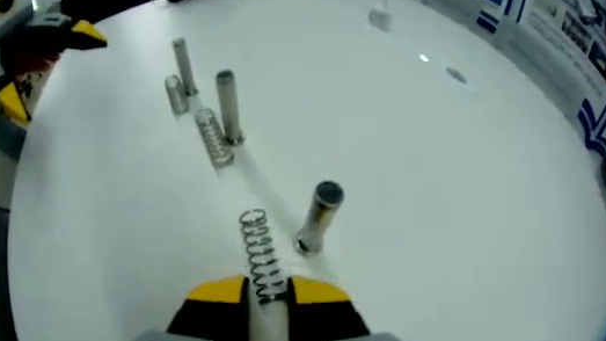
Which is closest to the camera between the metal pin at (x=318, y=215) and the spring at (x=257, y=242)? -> The metal pin
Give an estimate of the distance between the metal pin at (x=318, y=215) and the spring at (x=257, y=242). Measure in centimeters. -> 5 centimeters
